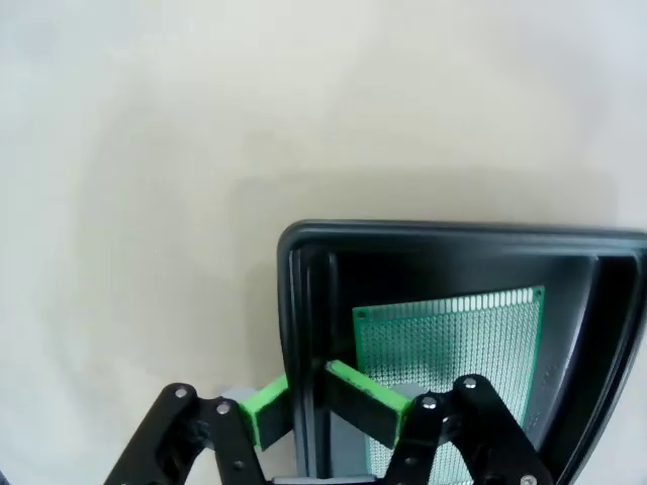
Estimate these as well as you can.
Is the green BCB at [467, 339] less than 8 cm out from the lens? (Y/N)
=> N
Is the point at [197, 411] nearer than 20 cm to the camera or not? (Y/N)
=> Y
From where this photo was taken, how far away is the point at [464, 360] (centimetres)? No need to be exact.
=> approx. 13 cm
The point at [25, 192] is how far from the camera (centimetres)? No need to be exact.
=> approx. 12 cm
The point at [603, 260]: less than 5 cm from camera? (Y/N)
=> N
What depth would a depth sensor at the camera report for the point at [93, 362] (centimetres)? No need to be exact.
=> approx. 13 cm
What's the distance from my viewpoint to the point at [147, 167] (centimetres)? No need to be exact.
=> approx. 12 cm
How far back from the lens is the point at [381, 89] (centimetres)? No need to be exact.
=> approx. 11 cm
